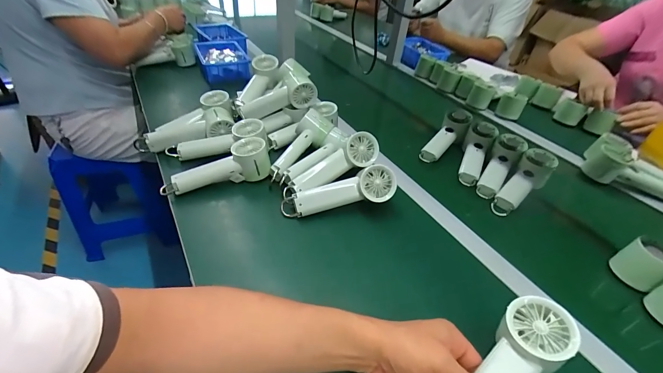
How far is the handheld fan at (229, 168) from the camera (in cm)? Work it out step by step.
Endpoints: (161, 187), (270, 168)
Real span ≈ 20.7 cm
Apparent span = √((270 − 161)² + (187 − 168)²) = 111 px
Focal length ≈ 310 px
Depth = focal length × real span ÷ apparent span = 310 × 20.7 ÷ 111 = 57.8 cm
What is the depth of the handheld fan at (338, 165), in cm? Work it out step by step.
Endpoints: (287, 187), (378, 142)
Real span ≈ 18.4 cm
Apparent span = √((378 − 287)² + (187 − 142)²) = 102 px
Depth = focal length × real span ÷ apparent span = 310 × 18.4 ÷ 102 = 55.9 cm
